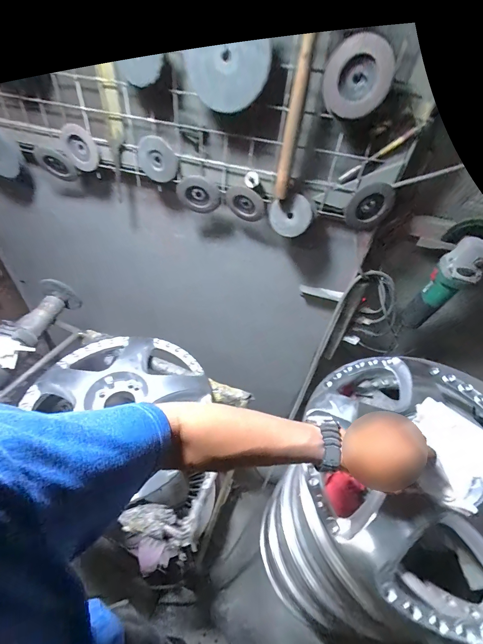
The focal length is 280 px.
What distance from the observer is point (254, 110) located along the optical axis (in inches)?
22.32

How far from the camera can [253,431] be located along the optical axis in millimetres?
352

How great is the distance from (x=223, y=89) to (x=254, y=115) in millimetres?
77

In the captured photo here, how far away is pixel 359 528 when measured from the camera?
42.1cm

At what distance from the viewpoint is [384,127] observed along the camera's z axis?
1.678ft

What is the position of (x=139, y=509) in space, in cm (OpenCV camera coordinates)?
(-19.6, 36.2, 54.9)

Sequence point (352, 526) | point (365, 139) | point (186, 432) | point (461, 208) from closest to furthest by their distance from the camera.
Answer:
point (186, 432) < point (352, 526) < point (365, 139) < point (461, 208)

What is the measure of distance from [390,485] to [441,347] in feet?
1.942

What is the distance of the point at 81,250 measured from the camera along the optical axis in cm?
105.4

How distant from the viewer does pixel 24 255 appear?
1019 millimetres

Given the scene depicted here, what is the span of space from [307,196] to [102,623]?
0.793 metres

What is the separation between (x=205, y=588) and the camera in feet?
3.276

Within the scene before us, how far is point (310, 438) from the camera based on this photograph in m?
0.367

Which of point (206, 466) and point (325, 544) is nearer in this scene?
point (206, 466)

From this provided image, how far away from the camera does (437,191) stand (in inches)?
23.15

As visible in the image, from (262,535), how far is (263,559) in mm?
70

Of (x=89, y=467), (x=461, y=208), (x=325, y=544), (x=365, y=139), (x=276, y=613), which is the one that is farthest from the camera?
(x=276, y=613)

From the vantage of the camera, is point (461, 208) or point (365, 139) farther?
point (461, 208)

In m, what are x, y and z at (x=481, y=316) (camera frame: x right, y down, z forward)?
(0.618, -0.013, 0.733)

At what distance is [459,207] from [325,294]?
1.128 feet

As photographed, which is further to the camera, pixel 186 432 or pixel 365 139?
pixel 365 139

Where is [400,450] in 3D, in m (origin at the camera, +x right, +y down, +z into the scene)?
(0.203, 0.166, 0.365)

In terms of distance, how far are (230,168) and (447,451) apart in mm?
692
